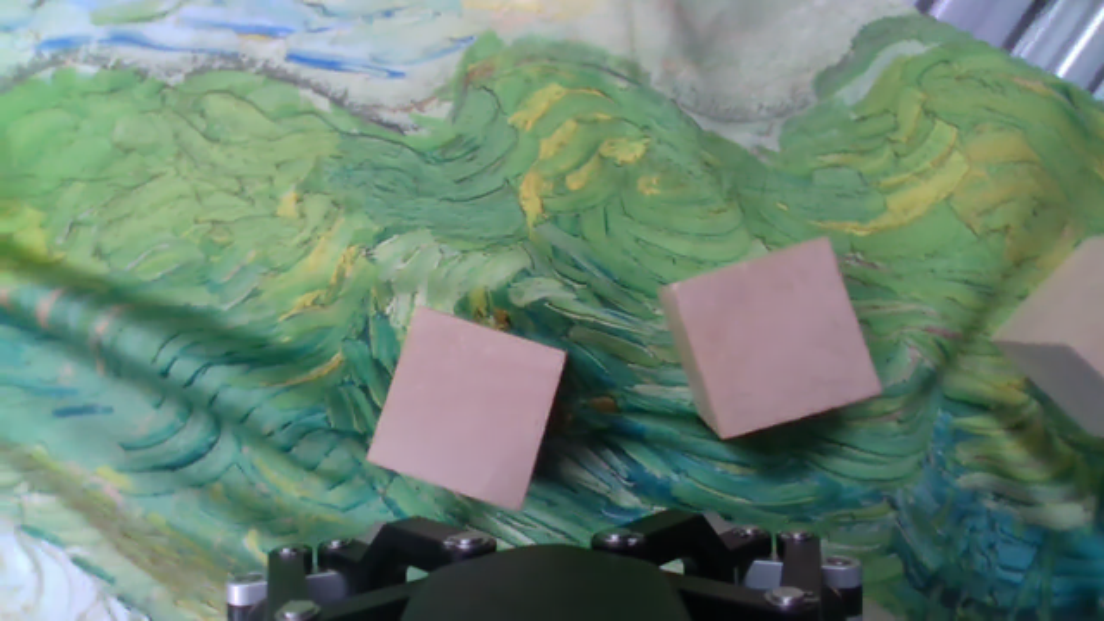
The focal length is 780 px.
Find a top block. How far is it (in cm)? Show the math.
Position in the image: (761, 316)
Edge pixels: (745, 263), (795, 418)
Size in pixels = √((795 - 745)² + (418 - 263)²) = 163 px
Actual size ≈ 5.6 cm
Depth = focal length · actual size / size in pixels = 780 · 5.6 / 163 = 26.8 cm
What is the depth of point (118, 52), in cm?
33.8
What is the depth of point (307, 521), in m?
0.327
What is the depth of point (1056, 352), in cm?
28.2
